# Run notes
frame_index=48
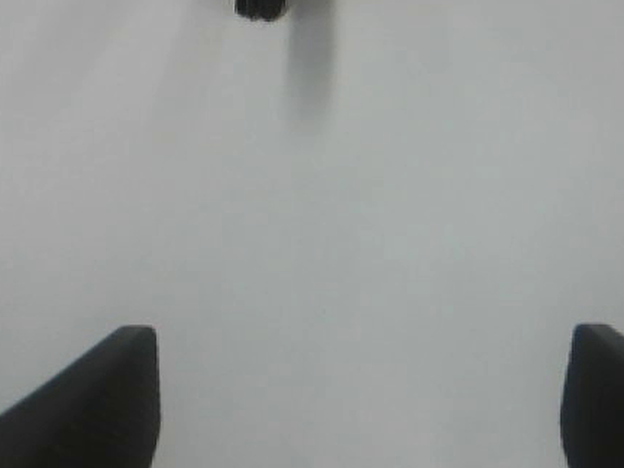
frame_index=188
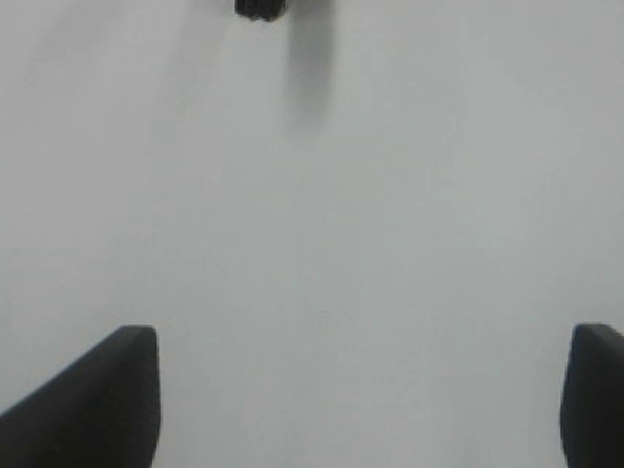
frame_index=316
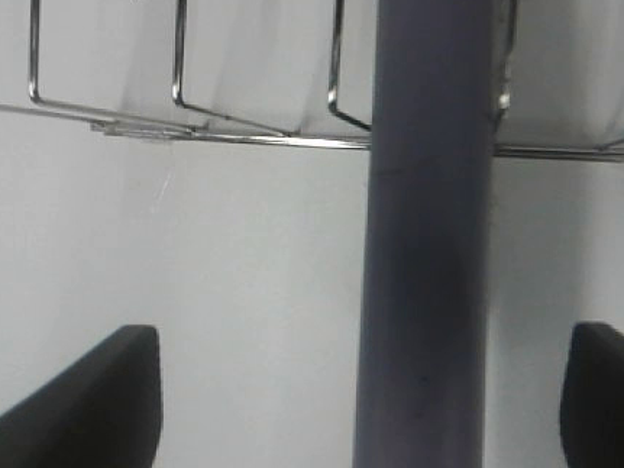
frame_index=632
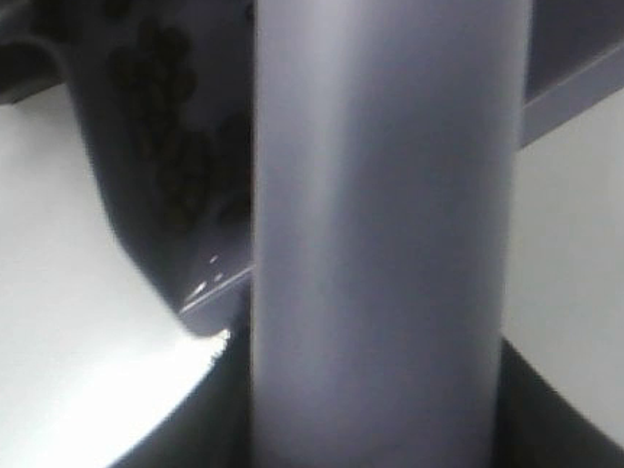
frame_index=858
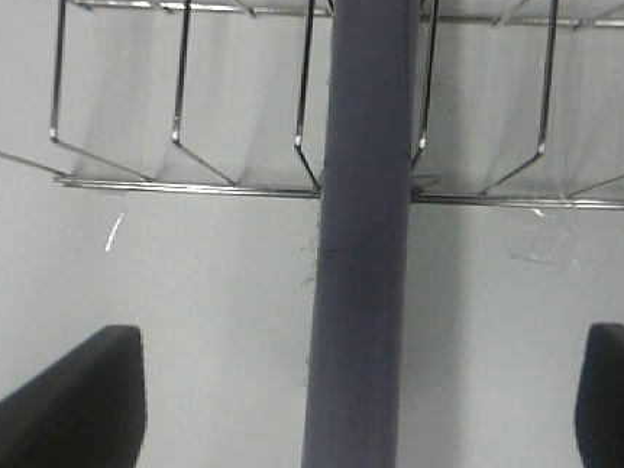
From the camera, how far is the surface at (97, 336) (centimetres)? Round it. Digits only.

11

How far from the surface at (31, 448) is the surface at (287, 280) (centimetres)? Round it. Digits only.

24

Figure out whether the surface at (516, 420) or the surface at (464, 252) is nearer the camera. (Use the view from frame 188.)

surface at (516, 420)

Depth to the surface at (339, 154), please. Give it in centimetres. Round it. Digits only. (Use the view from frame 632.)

8

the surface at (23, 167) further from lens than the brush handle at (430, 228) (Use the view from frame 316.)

Yes

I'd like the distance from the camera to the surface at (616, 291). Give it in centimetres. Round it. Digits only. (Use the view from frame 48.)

37

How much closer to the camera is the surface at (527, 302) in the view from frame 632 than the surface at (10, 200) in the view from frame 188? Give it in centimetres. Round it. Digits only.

27

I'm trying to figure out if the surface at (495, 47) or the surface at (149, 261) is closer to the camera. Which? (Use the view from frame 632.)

surface at (495, 47)

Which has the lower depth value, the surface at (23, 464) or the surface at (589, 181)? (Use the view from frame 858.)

surface at (23, 464)

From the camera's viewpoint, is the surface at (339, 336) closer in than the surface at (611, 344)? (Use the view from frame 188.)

No

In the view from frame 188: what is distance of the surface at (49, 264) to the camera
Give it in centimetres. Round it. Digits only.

41

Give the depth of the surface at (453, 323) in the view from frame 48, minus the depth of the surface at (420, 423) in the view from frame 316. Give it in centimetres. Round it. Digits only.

21

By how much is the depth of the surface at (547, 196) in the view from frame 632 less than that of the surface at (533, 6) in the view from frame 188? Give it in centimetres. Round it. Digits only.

34

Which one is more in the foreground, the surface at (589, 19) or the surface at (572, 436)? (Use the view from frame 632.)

surface at (572, 436)

